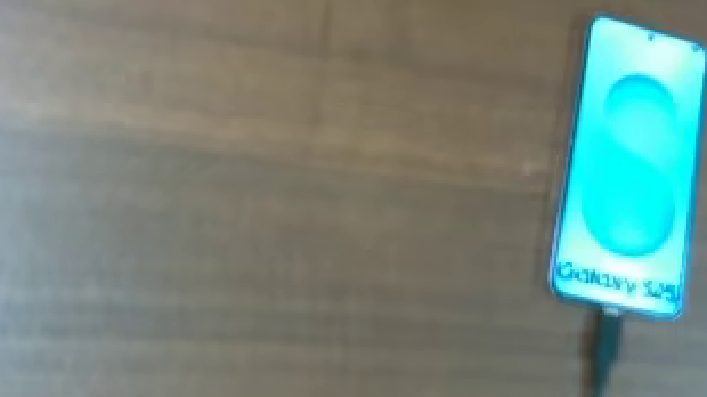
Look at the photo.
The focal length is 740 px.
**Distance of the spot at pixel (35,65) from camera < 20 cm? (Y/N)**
N

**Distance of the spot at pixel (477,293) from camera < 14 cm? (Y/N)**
N

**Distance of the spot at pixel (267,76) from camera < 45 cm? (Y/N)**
Y

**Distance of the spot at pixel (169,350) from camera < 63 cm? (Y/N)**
Y

